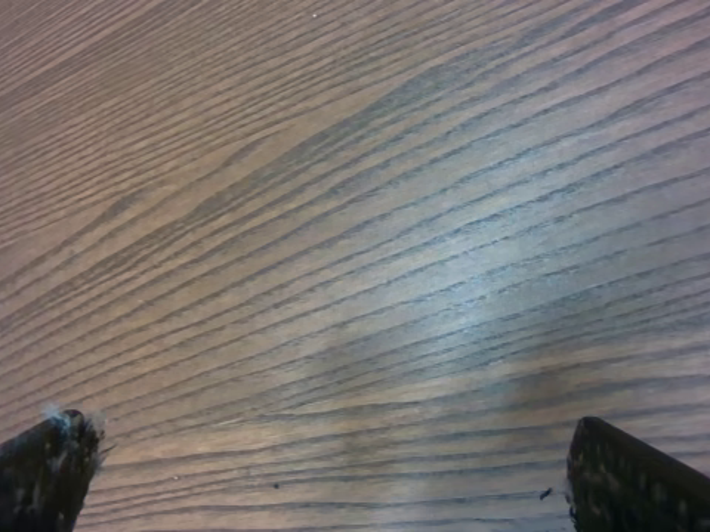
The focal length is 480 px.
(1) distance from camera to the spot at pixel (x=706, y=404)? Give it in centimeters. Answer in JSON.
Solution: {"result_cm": 15}
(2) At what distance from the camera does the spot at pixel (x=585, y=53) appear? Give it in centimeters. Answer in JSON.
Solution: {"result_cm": 18}
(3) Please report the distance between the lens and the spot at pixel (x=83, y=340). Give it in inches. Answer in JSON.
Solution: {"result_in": 9}
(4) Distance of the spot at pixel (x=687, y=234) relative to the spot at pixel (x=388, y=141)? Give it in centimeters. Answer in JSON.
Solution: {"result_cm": 11}
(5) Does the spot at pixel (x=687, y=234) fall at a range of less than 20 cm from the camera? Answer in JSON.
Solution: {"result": true}
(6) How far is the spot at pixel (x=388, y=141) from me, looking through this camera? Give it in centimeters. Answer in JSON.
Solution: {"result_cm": 20}
